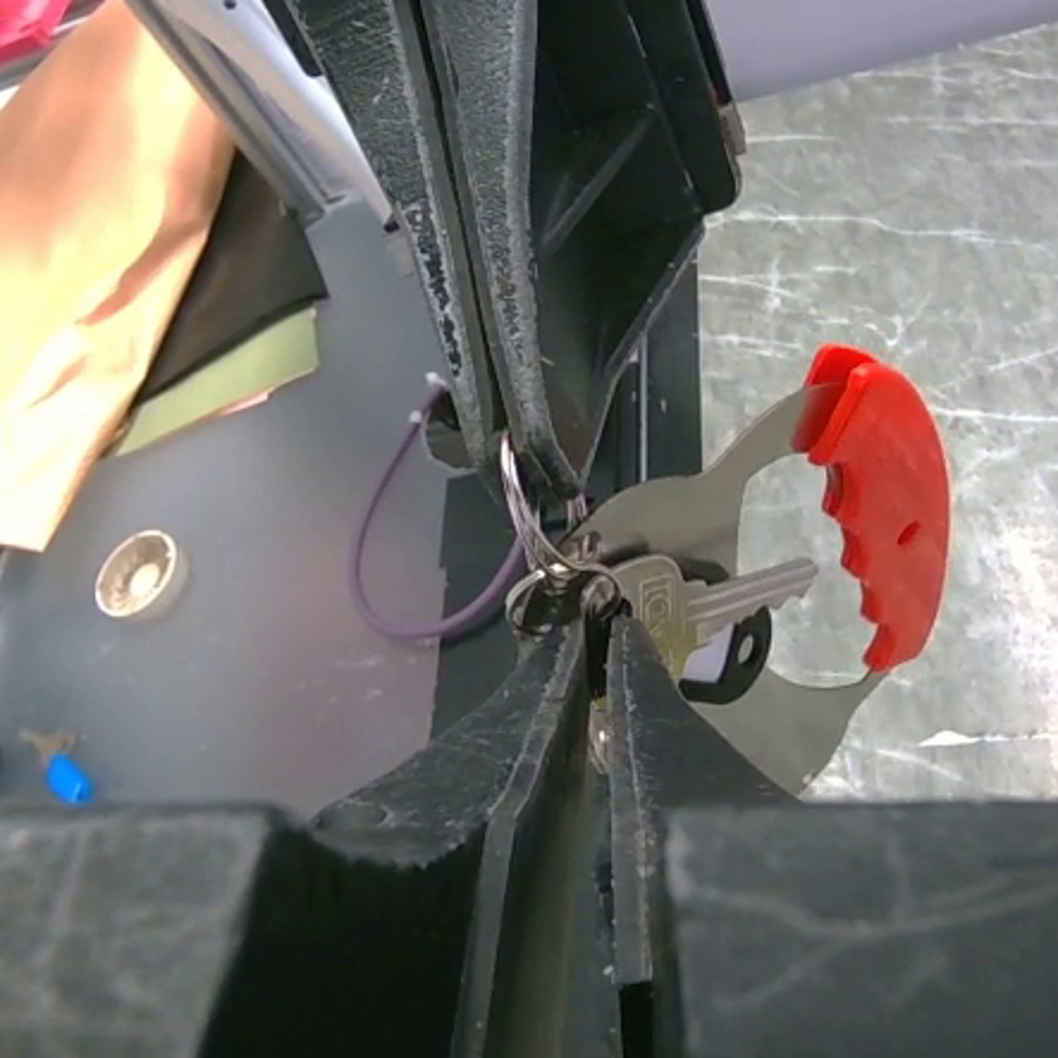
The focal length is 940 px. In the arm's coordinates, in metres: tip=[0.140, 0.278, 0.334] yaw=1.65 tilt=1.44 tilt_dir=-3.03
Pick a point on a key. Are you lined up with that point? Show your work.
Key: at (684, 610)
Going straight down, the gripper lands at: (595, 637)
Offset right in the picture ≈ 0.012 m
Offset up in the picture ≈ 0.008 m
Picture right, in the arm's axes = (cos(yaw), sin(yaw)) = (cos(1.65), sin(1.65)) = (-0.079, 0.997)
Picture up, in the arm's axes = (-sin(yaw), cos(yaw)) = (-0.997, -0.079)
Move = offset right · picture right + offset up · picture up = 0.012 · (-0.079, 0.997) + 0.008 · (-0.997, -0.079) = (-0.009, 0.011) m
New position = tip + move = (0.140, 0.278) + (-0.009, 0.011) = (0.131, 0.289) m
Length of the move = √((-0.009)² + 0.011²) = 0.014 m
Lined up (within 0.02 m)? 0.014 < 0.02, so yes
